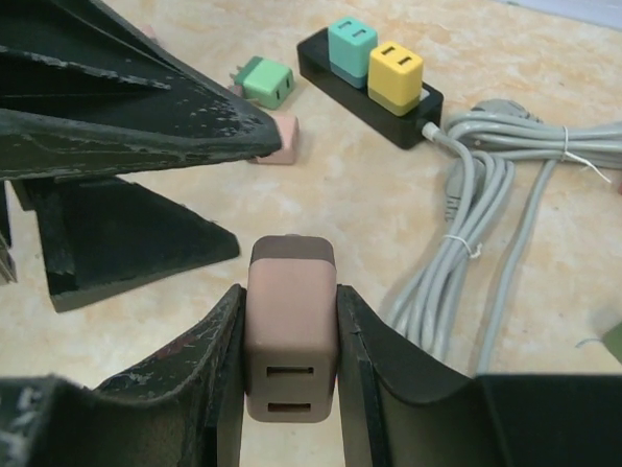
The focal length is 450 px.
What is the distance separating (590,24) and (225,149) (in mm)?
504

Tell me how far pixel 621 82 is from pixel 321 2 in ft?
1.078

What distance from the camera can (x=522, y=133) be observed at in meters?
0.359

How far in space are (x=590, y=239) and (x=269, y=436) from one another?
0.901ft

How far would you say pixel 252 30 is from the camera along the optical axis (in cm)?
51.6

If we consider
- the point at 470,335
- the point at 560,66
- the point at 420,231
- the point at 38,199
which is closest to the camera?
the point at 38,199

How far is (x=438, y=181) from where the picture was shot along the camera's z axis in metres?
0.382

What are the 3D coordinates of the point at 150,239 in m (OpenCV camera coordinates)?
(-0.069, 0.003, 0.195)

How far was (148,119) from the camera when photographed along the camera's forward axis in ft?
0.404

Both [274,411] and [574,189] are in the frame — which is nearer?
[274,411]

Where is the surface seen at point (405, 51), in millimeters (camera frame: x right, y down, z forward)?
(74, -143, 355)

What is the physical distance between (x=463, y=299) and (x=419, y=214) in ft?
0.257

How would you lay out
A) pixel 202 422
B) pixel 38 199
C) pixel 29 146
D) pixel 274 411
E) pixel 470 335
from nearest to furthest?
pixel 202 422 → pixel 29 146 → pixel 274 411 → pixel 38 199 → pixel 470 335

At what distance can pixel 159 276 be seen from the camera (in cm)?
19.4

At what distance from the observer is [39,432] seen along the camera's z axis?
0.032 m

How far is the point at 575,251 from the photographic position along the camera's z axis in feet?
1.108

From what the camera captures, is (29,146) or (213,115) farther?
(213,115)

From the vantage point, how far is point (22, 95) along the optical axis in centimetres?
11.3

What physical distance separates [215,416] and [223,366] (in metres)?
0.015

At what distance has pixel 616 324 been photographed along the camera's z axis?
306 millimetres

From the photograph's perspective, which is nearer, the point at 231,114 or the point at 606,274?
the point at 231,114

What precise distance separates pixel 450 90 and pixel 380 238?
0.182 metres

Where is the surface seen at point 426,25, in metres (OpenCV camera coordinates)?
(0.126, -0.227, 0.491)
